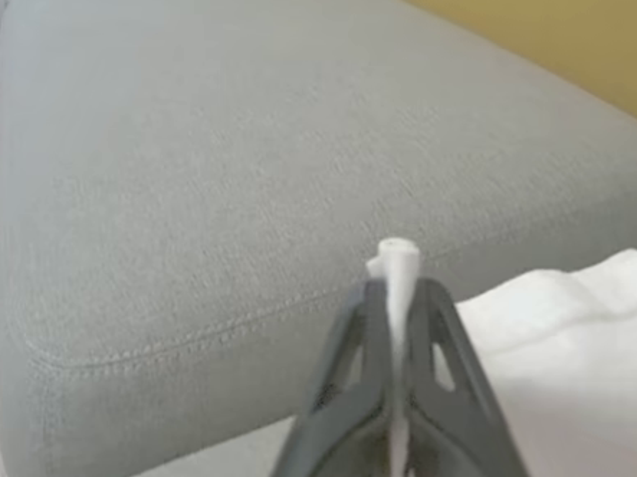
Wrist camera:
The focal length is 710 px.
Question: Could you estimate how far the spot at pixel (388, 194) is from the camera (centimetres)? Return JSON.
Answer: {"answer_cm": 50}

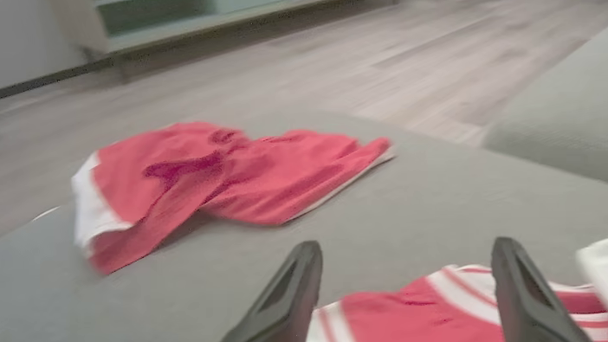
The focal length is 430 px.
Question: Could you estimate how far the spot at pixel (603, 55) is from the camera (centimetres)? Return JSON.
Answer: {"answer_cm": 66}

